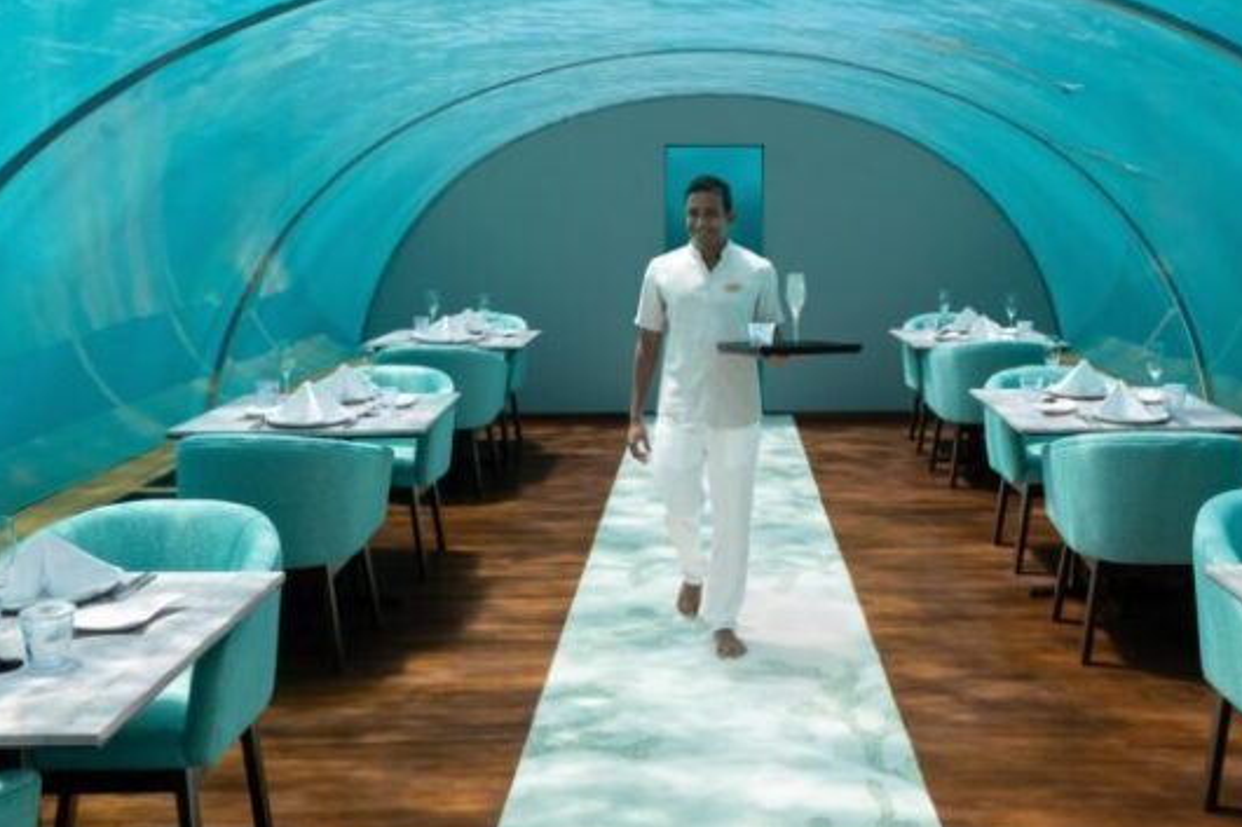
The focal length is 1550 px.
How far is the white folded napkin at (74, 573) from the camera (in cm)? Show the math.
Edges: (6, 581), (128, 573)
Actual size ≈ 29.7 cm
Size in the image = sqrt((128 - 6)^2 + (581 - 573)^2) = 122 px
Distance = focal length * actual size / size in the image = 1550 * 29.7 / 122 = 377.3 cm
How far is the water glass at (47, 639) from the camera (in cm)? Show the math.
Edges: (47, 600), (47, 671)
Actual size ≈ 14.7 cm
Size in the image = 671 - 600 = 71 px
Distance = focal length * actual size / size in the image = 1550 * 14.7 / 71 = 320.9 cm
